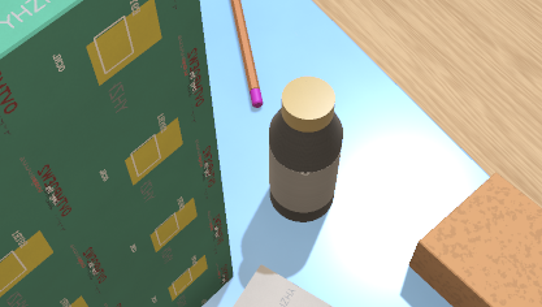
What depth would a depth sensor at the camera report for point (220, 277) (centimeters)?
45.4
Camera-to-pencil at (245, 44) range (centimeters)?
56.4
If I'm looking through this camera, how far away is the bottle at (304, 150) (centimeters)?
42.0
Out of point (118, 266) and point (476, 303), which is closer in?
point (118, 266)
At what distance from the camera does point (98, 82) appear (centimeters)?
23.3
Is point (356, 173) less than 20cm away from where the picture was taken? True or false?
False
